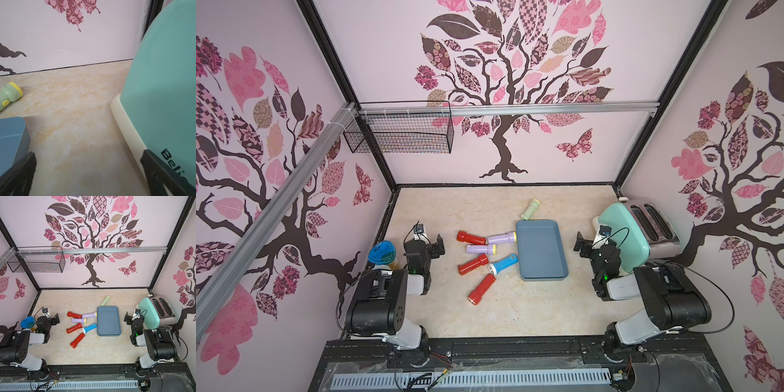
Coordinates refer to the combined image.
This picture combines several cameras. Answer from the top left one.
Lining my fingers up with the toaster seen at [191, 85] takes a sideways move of 8 cm right.
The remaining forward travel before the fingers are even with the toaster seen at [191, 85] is 2 cm.
